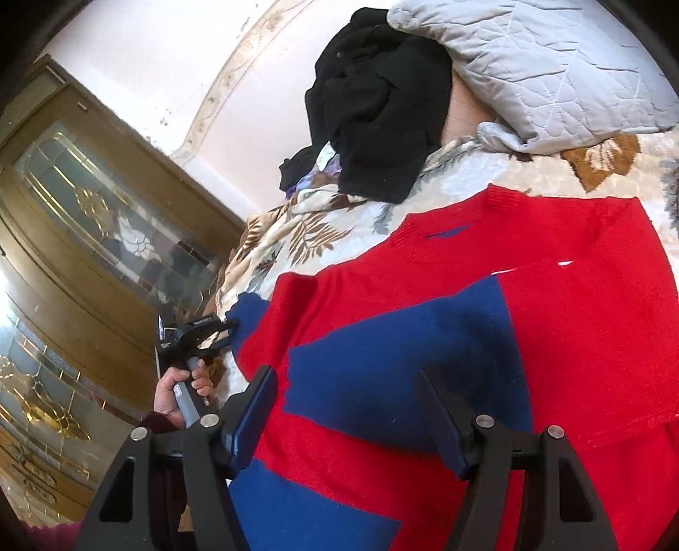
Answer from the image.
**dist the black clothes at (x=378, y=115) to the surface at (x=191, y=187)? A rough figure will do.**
Approx. 105 cm.

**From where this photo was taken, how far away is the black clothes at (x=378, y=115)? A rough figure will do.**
Approx. 37 cm.

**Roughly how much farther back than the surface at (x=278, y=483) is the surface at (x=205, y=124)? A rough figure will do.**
Approx. 63 cm.

